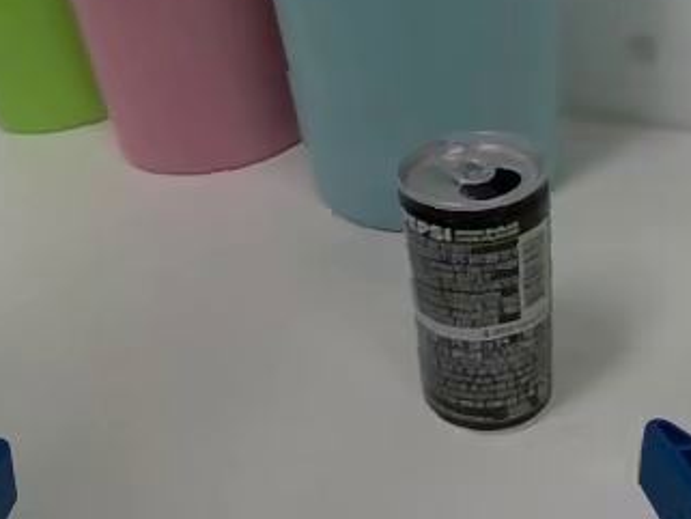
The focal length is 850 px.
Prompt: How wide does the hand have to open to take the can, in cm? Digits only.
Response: 5

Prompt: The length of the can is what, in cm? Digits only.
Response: 11

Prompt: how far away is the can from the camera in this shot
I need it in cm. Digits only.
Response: 29

